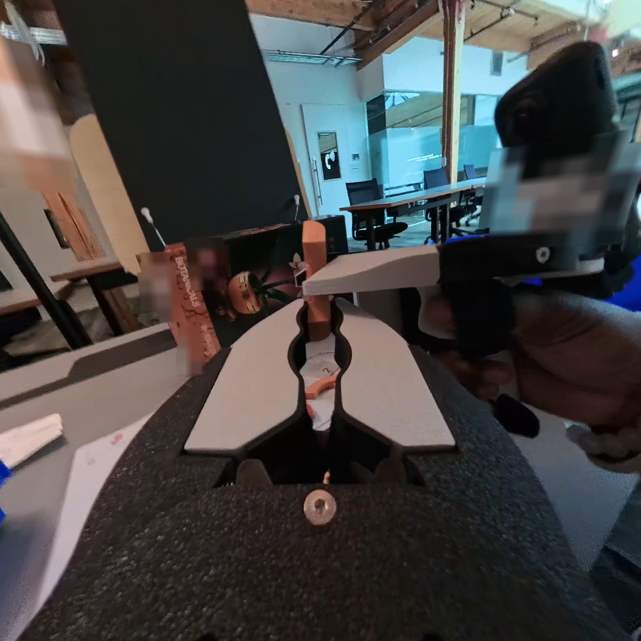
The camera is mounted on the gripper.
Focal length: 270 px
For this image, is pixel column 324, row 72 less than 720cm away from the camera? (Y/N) Y
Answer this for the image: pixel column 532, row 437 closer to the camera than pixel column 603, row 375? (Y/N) N
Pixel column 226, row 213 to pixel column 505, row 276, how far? ~46cm
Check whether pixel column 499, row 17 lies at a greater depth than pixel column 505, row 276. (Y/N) Y
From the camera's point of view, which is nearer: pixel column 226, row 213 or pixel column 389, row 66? pixel column 226, row 213
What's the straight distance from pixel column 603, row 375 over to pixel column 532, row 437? ~5cm
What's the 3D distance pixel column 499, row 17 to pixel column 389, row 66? ~169cm
